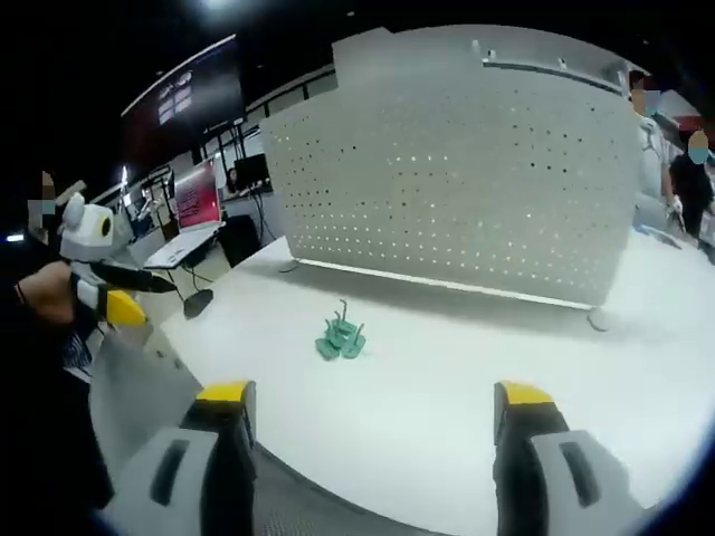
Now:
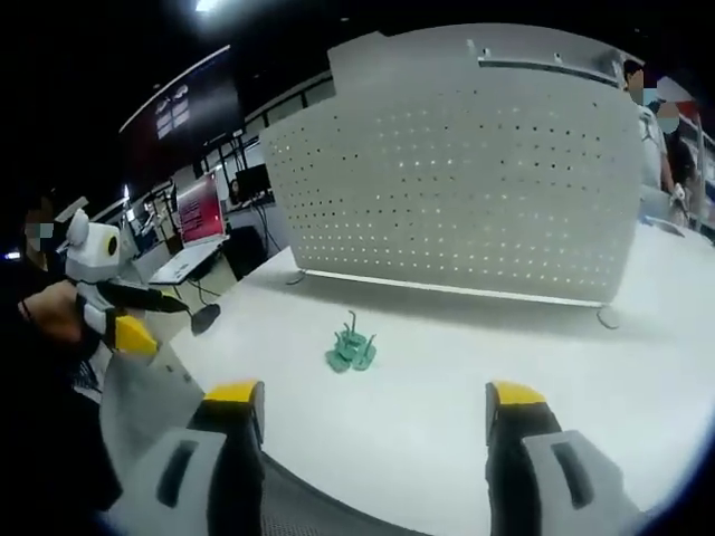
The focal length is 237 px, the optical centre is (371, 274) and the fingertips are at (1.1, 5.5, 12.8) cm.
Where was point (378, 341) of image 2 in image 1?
[367, 330]
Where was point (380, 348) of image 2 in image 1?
[369, 338]
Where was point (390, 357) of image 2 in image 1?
[380, 347]
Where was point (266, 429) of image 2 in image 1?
[257, 426]
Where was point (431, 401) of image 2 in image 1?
[420, 392]
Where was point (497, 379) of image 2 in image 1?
[505, 379]
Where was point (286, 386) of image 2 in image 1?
[276, 373]
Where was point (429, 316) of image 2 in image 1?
[421, 309]
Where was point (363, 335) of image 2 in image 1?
[353, 324]
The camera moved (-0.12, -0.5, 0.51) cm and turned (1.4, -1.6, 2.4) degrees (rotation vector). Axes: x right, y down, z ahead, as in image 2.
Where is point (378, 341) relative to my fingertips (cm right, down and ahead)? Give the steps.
Match in image 1: (367, 330)
Lens distortion: small
With the camera's turn undone = (367, 330) rotated by (-1.4, 1.6, -2.4) degrees = (376, 336)
Parallax in y = 336 - 341 = -5 px, too small to triangulate
Estimated depth ≈ 35.4 cm
Right of the camera ≈ 1.1 cm
Down from the camera ≈ 10.3 cm
Offset = (right, down, depth) - fingertips = (1.1, 10.3, 35.4) - (1.1, 5.5, 12.8) = (0.0, 4.8, 22.6) cm
If I closed now, would that point be between the fingertips? no
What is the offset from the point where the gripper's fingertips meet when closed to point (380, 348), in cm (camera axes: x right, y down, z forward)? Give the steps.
Match in image 1: (369, 338)
Lens distortion: small
With the camera's turn undone = (369, 338) rotated by (-1.4, 1.6, -2.4) degrees = (378, 344)
Parallax in y = 344 - 348 = -4 px, too small to triangulate
Estimated depth ≈ 34.0 cm
Right of the camera ≈ 1.4 cm
Down from the camera ≈ 11.1 cm
Offset = (right, down, depth) - fingertips = (1.4, 11.1, 34.0) - (1.1, 5.5, 12.8) = (0.3, 5.6, 21.2) cm
If I closed now, would that point be between the fingertips? no
